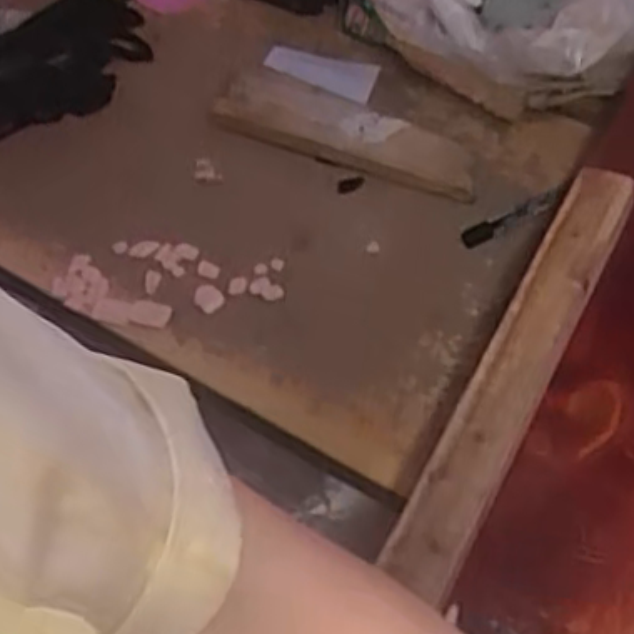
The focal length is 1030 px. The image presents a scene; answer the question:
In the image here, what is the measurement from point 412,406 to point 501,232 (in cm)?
16.3

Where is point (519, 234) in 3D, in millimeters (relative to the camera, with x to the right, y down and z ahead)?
(157, -64, 787)

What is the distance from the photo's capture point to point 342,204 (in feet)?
2.765

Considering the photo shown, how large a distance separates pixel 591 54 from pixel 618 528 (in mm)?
429

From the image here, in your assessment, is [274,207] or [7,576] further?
[274,207]

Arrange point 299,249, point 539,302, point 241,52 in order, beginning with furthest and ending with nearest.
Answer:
point 241,52
point 299,249
point 539,302

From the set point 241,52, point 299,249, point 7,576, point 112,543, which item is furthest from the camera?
point 241,52

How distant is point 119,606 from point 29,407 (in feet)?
0.237

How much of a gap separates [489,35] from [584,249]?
38.2 centimetres

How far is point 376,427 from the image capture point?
726 millimetres

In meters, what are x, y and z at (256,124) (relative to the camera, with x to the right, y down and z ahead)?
(-0.052, -0.166, 0.881)

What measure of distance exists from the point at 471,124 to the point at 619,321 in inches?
13.89

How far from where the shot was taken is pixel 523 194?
0.830 metres

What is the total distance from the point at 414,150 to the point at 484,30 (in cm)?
14.5

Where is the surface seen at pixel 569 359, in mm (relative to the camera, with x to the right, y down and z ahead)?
(136, 23, 548)

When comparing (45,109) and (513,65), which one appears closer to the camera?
(513,65)

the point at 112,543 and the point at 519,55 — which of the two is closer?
the point at 112,543

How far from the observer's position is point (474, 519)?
487 mm

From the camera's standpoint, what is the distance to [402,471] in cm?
69.1

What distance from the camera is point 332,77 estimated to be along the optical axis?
3.026 feet

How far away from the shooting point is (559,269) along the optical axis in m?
0.561

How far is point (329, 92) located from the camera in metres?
0.889

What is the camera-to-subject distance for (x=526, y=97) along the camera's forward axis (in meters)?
0.833
